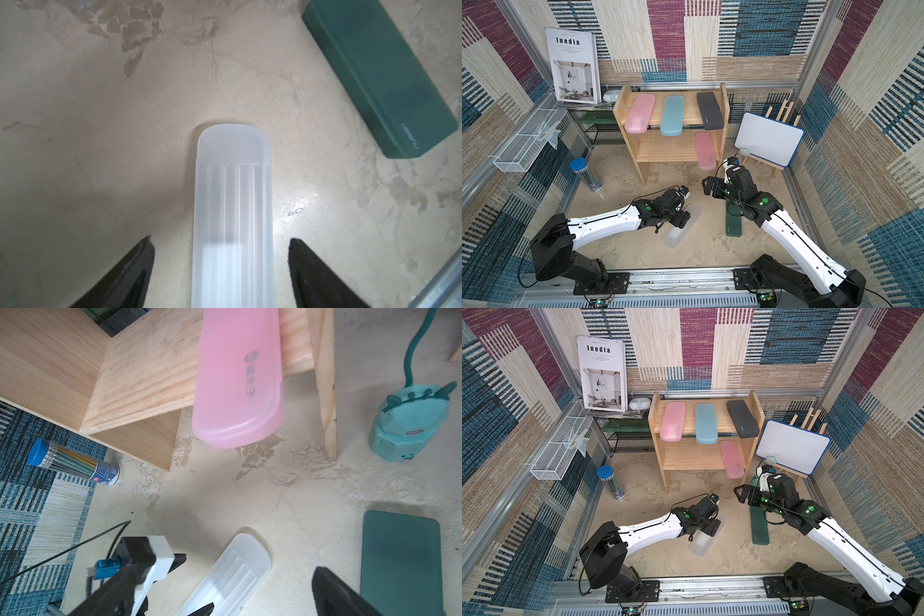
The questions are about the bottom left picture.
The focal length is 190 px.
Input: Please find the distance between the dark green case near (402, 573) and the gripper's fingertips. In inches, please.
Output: 9.9in
